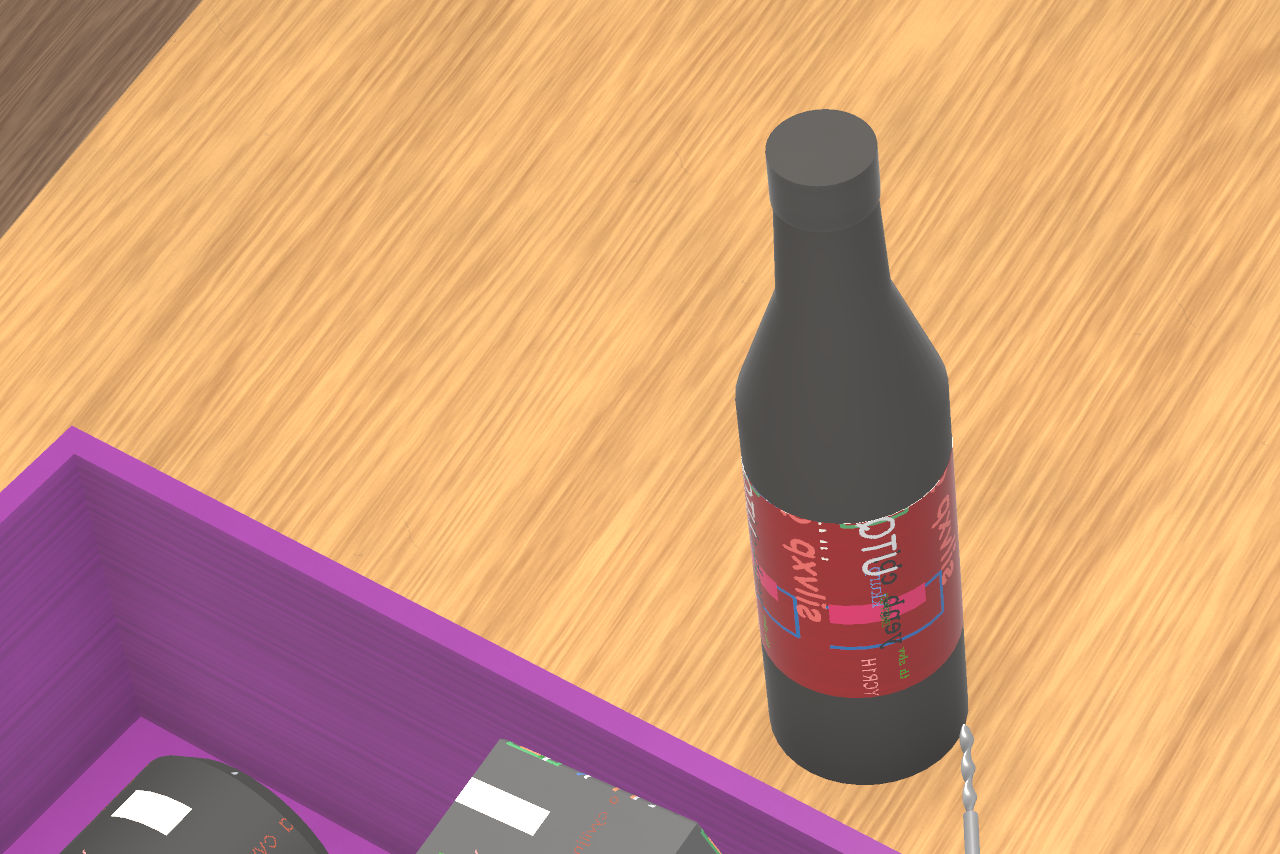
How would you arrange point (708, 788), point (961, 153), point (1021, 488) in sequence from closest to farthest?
point (708, 788)
point (1021, 488)
point (961, 153)

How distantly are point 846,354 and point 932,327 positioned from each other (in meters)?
0.247

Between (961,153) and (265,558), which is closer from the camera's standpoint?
(265,558)

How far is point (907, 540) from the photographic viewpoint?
4.466ft

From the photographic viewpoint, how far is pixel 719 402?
1547 millimetres

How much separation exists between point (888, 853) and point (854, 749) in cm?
16.1

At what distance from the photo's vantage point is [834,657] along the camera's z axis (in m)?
1.392

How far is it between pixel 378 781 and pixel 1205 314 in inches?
13.00

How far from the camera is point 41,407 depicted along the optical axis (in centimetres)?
157.3

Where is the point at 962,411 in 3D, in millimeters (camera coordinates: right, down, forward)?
(102, -5, 1535)

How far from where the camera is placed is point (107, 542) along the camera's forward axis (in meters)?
1.412

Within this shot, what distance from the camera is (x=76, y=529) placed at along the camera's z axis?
1405mm

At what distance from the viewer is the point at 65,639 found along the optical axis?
1.423 m

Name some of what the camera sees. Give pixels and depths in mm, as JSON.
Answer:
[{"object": "bottle", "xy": [849, 478], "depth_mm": 1336}]

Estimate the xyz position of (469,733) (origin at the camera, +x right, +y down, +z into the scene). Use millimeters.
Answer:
(-48, 86, 1349)

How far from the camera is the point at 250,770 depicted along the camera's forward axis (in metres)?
1.450

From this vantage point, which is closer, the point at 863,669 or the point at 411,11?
the point at 863,669

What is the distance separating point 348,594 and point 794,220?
0.549ft
